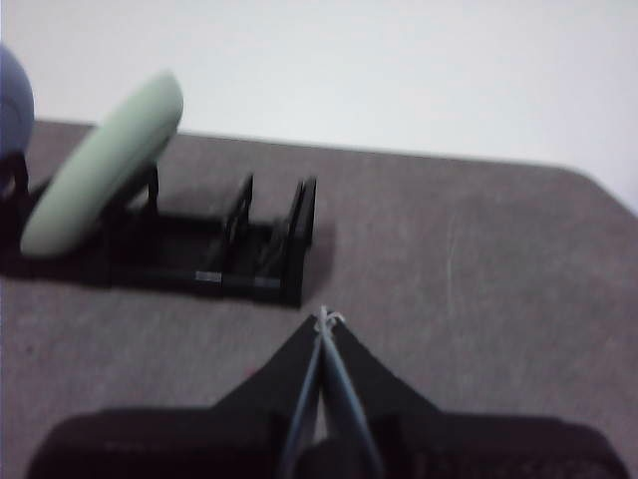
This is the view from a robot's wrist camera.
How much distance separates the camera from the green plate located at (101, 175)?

about 32.1 centimetres

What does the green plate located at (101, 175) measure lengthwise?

about 18.2 centimetres

